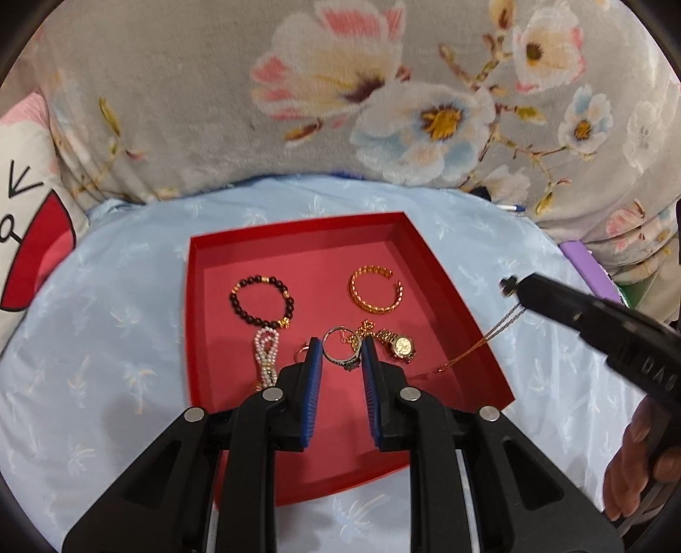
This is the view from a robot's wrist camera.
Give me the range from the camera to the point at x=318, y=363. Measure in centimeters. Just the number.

10.2

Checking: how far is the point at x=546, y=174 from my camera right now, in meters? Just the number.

0.374

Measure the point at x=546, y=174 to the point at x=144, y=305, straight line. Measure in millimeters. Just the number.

686

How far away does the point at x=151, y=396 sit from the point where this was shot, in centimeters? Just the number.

17.1

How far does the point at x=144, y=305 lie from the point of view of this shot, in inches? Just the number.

8.9

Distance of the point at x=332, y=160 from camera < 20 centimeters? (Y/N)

N

